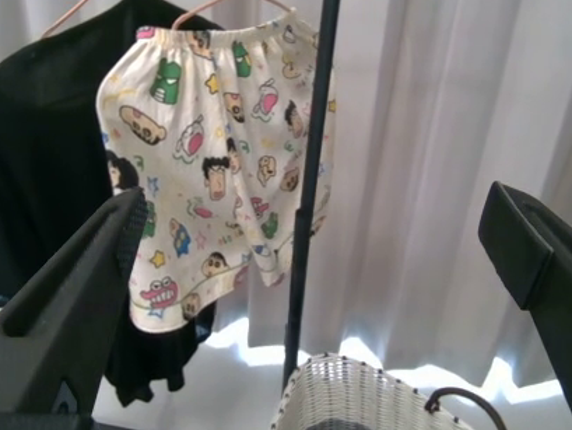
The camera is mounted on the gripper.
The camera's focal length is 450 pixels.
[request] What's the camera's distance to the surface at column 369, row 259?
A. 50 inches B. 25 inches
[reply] A. 50 inches
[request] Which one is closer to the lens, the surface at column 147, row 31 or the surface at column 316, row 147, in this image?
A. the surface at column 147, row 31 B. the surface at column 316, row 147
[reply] A. the surface at column 147, row 31
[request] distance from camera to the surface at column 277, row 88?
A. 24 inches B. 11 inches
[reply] A. 24 inches
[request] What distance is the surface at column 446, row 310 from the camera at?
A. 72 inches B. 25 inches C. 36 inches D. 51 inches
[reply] D. 51 inches
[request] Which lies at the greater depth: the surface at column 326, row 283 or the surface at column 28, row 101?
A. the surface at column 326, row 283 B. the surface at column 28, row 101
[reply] A. the surface at column 326, row 283
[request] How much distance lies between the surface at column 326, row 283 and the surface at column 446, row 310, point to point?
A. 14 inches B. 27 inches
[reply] A. 14 inches
